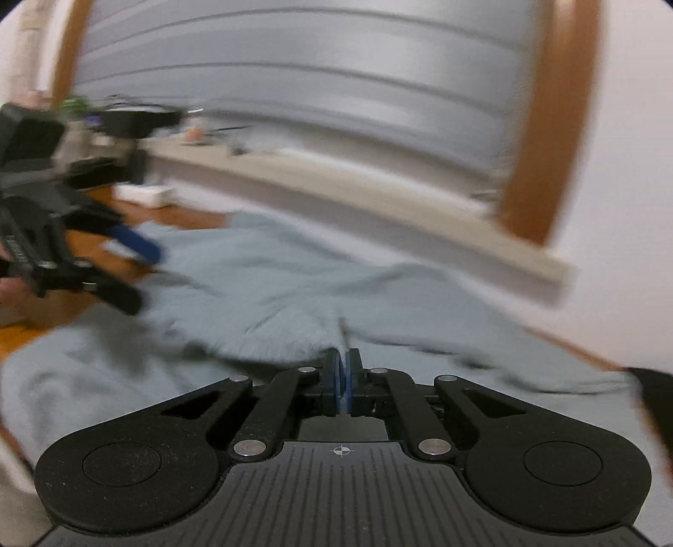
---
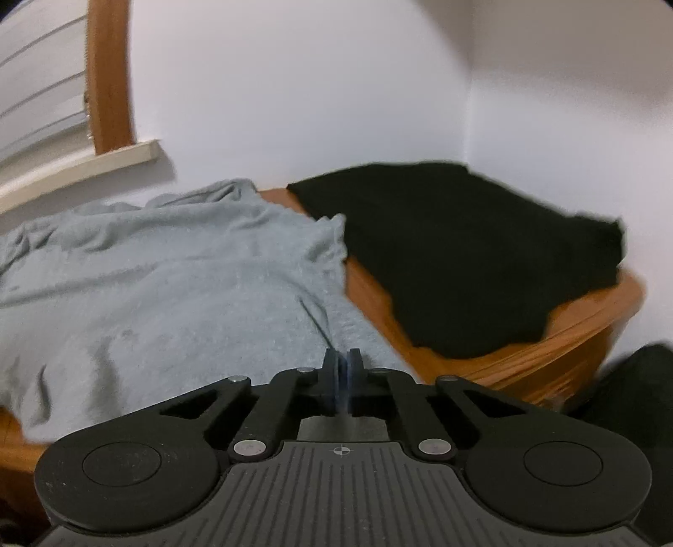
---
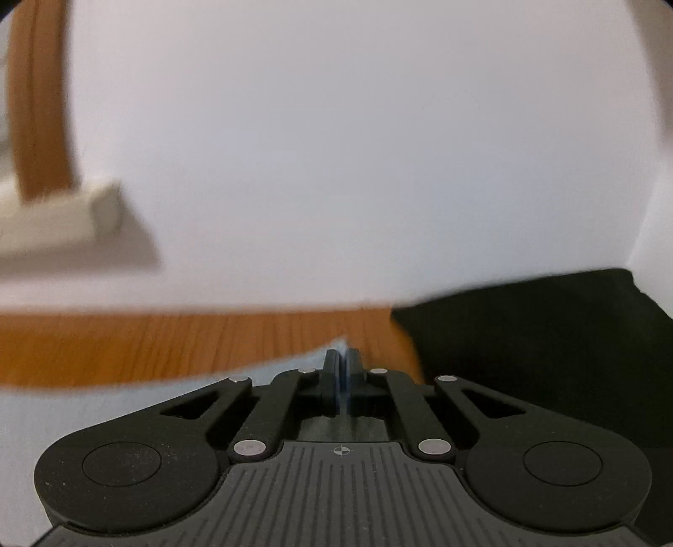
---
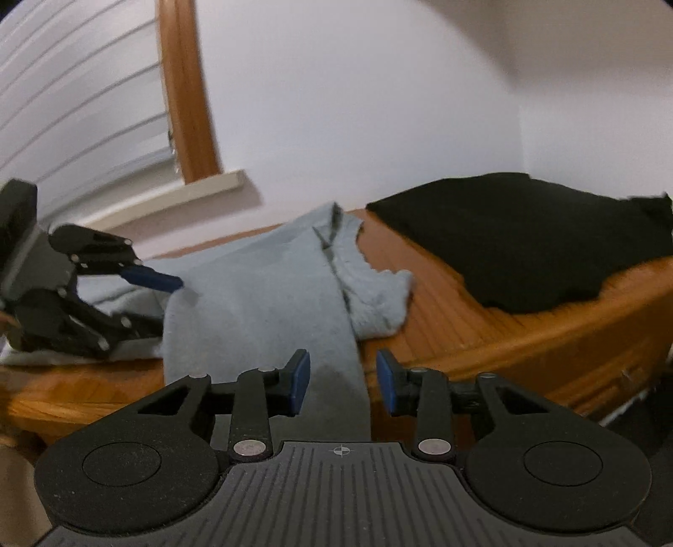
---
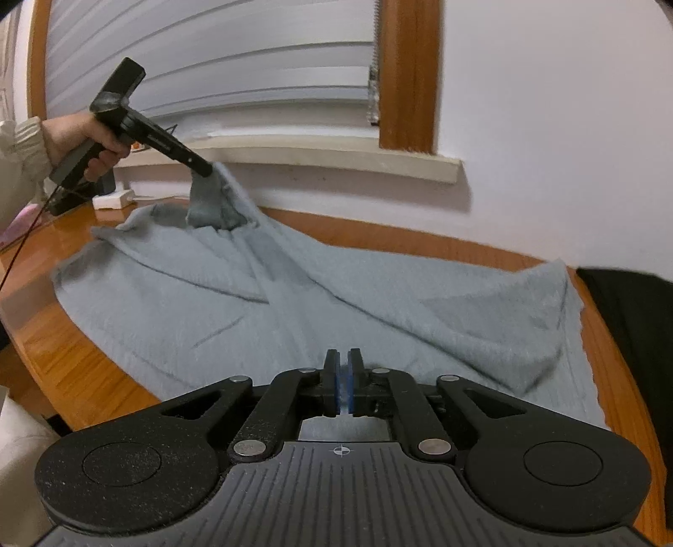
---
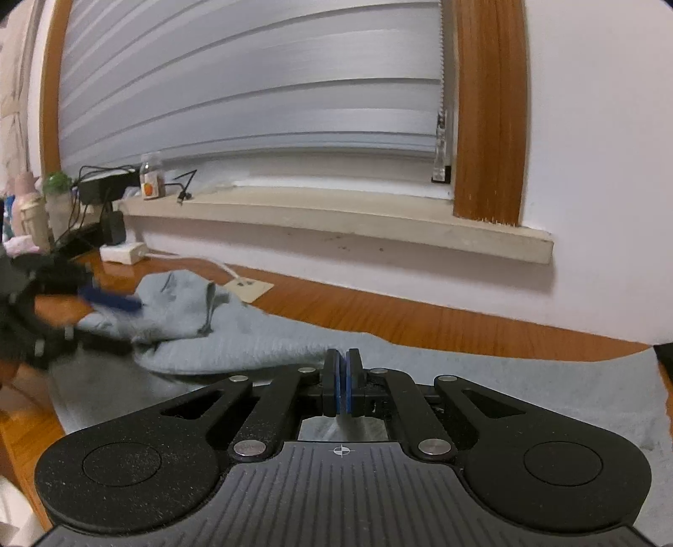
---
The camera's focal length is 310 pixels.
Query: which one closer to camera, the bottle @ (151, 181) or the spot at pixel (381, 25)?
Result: the spot at pixel (381, 25)
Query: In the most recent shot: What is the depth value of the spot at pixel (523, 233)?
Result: approximately 0.270 meters
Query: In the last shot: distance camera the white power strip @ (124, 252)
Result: approximately 0.468 meters
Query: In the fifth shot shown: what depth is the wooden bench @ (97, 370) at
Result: approximately 0.200 meters
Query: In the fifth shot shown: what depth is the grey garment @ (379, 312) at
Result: approximately 0.262 meters
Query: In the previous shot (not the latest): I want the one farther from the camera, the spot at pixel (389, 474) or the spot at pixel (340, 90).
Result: the spot at pixel (340, 90)
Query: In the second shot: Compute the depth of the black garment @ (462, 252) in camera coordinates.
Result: approximately 0.247 meters
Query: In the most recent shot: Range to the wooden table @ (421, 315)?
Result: approximately 0.340 meters
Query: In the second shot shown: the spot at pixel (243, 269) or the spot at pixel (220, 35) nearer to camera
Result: the spot at pixel (243, 269)
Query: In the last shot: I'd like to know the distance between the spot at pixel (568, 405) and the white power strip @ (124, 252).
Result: approximately 0.655 meters
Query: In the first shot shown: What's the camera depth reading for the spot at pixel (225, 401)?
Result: approximately 0.074 meters
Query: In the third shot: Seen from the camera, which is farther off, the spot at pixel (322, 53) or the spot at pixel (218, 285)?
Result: the spot at pixel (218, 285)
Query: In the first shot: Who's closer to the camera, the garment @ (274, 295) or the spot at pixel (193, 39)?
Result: the garment @ (274, 295)
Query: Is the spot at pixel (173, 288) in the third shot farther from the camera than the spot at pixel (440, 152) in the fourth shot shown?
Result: no
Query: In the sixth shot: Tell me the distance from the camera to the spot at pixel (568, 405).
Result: approximately 0.191 meters
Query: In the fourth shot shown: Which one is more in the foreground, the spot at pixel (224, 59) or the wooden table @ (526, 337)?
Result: the wooden table @ (526, 337)
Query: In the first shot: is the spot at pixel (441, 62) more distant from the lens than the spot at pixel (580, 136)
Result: yes
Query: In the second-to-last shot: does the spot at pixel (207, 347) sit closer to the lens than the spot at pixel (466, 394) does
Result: no
